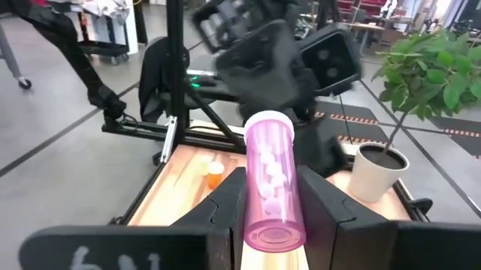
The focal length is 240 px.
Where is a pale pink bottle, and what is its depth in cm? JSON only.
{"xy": [274, 232], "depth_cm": 8.4}
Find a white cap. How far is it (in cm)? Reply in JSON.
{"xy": [264, 115], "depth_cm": 12.0}
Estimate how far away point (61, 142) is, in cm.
208.3
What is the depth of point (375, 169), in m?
0.632
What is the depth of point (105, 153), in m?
2.037
